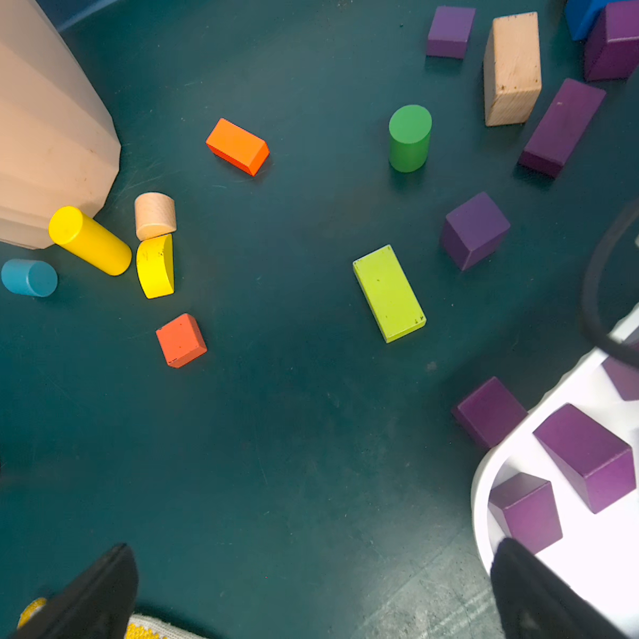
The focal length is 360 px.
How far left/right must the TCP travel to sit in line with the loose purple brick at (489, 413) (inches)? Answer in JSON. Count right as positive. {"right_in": 4.1}
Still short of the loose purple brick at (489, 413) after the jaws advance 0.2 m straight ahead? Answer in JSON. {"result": false}
